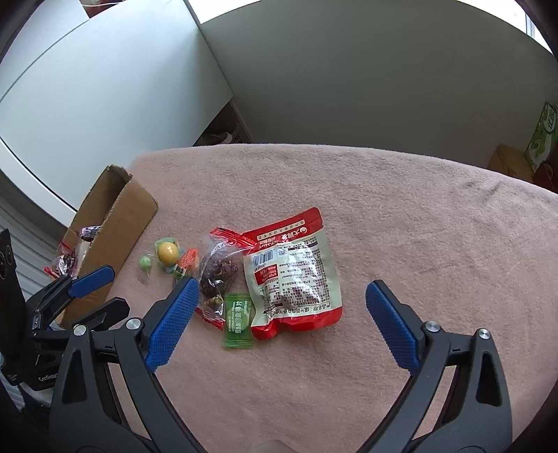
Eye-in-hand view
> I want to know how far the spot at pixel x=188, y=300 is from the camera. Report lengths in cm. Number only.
10
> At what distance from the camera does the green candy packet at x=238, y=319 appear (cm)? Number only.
16
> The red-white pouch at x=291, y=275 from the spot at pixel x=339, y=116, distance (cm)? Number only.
63
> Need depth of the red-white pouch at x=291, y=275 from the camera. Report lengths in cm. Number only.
16
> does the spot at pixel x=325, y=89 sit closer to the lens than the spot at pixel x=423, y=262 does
no
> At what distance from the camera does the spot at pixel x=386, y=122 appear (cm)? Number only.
58
